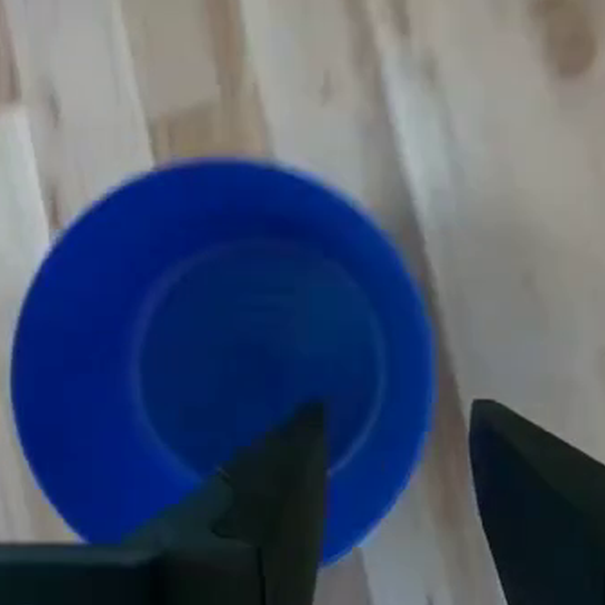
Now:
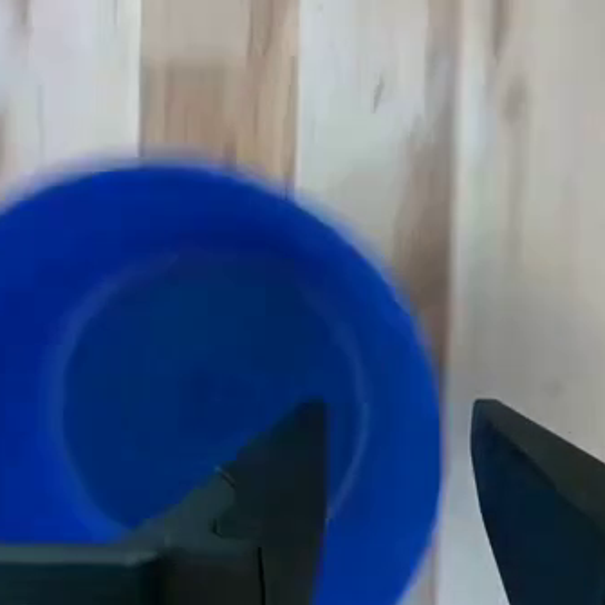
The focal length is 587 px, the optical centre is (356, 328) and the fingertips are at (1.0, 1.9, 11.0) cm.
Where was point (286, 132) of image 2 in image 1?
[263, 137]
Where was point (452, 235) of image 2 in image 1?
[408, 179]
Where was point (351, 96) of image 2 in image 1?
[304, 99]
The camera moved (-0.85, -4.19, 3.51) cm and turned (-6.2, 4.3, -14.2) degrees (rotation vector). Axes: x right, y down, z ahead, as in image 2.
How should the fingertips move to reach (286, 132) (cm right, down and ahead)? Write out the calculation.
Same point in image 1: (263, 137)
Lens distortion: small
With the camera's turn undone = (263, 137) rotated by (6.2, -4.3, 14.2) degrees = (273, 38)
Parallax in y = 38 - 132 = -94 px
Pixels from centre = 38 - 328 = -290 px
Depth = (focal length × move down - pixels from centre × move ahead) / parallax = (587 × (-4.19) - (-290) × 3.51) / (-94) = (-2459.53 - (-1017.9)) / (-94) = -1441.63 / (-94) = 15.3 cm
Right of the camera = (x - centre x) × depth / focal length = (286 - 356) × 15.3 / 587 = -1.8 cm
Down from the camera = (y - centre y) × depth / focal length = (132 - 328) × 15.3 / 587 = -5.1 cm
From the fingertips = (right, down, depth) - fingertips = (-1.8, -5.1, 15.3) - (1.0, 1.9, 11.0) = (-2.8, -7.0, 4.3) cm
If I closed now, would that point be between the fingertips? no
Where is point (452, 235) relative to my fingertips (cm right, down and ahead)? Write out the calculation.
Same point in image 1: (408, 179)
Lens distortion: small
With the camera's turn undone = (408, 179) rotated by (6.2, -4.3, 14.2) degrees = (409, 124)
Parallax in y = 124 - 235 = -111 px
Pixels from centre = 124 - 328 = -204 px
Depth = (focal length × move down - pixels from centre × move ahead) / parallax = (587 × (-4.19) - (-204) × 3.51) / (-111) = (-2459.53 - (-716.04)) / (-111) = -1743.49 / (-111) = 15.7 cm
Right of the camera = (x - centre x) × depth / focal length = (452 - 356) × 15.7 / 587 = 2.6 cm
Down from the camera = (y - centre y) × depth / focal length = (235 - 328) × 15.7 / 587 = -2.5 cm
From the fingertips = (right, down, depth) - fingertips = (2.6, -2.5, 15.7) - (1.0, 1.9, 11.0) = (1.6, -4.4, 4.7) cm
If I closed now, would that point be between the fingertips? no
